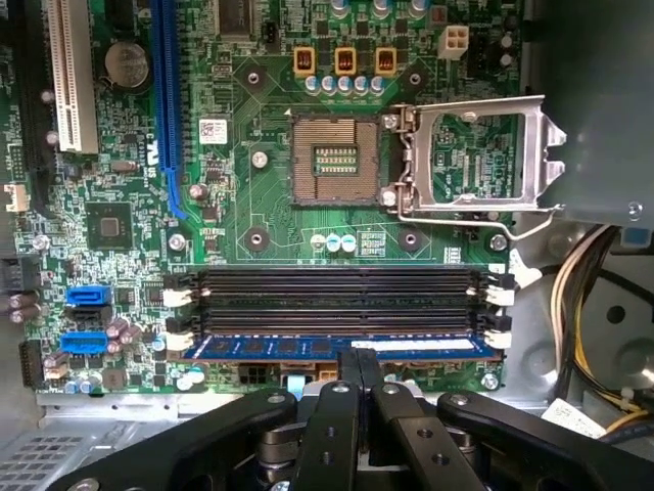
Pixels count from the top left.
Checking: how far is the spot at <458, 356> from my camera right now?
Around 0.169 m.
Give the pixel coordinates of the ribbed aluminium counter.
The camera can't see the ribbed aluminium counter from here.
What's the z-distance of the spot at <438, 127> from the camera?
About 0.189 m from the camera.
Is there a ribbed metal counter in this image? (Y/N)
N
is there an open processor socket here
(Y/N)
Y
